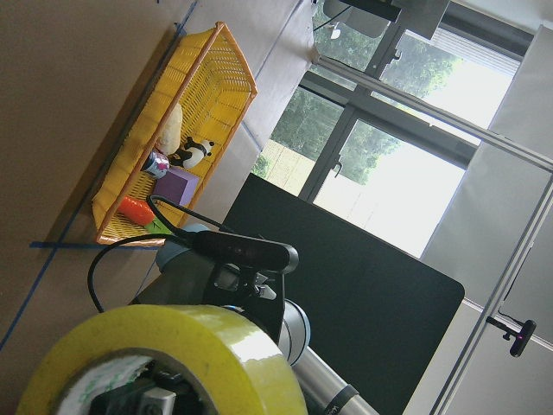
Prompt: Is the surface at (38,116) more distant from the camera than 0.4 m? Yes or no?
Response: yes

